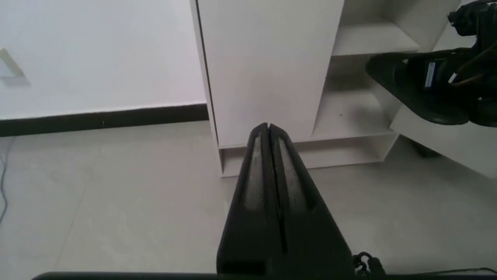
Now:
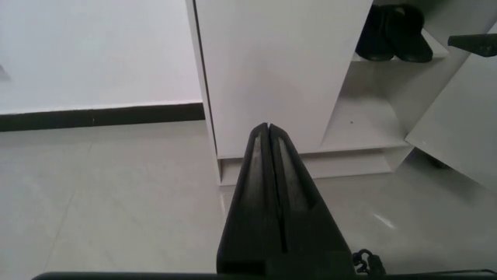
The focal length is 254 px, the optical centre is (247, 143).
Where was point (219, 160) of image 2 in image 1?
[220, 151]
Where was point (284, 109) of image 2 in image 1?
[277, 99]
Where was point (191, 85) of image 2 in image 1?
[193, 87]
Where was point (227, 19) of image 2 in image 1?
[224, 19]
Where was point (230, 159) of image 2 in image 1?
[231, 150]
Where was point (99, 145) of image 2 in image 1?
[108, 145]
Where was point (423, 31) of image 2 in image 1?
[395, 28]
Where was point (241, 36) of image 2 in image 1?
[237, 33]
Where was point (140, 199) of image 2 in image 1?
[148, 192]
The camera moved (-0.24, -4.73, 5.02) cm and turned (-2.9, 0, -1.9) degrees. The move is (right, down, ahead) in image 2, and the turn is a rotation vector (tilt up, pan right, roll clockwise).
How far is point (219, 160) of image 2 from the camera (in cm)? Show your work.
Same point in image 1: (220, 151)
Lens distortion: small
Corrected for the turn = (220, 151) rotated by (2.9, 0, 1.9) degrees = (220, 137)
Disparity in y = 137 - 160 = -23 px
Pixels from centre = 137 - 143 = -6 px
Depth = (focal length * move down - pixels from centre * move ahead) / disparity = (254 * (-4.73) - (-6) * 5.02) / (-23) = (-1201.42 - (-30.12)) / (-23) = -1171.3 / (-23) = 50.9 cm
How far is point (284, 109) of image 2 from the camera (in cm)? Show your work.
Same point in image 1: (277, 99)
Lens distortion: small
Corrected for the turn = (277, 99) rotated by (2.9, 0, 1.9) degrees = (279, 87)
Disparity in y = 87 - 109 = -22 px
Pixels from centre = 87 - 143 = -56 px
Depth = (focal length * move down - pixels from centre * move ahead) / disparity = (254 * (-4.73) - (-56) * 5.02) / (-22) = (-1201.42 - (-281.12)) / (-22) = -920.3 / (-22) = 41.8 cm
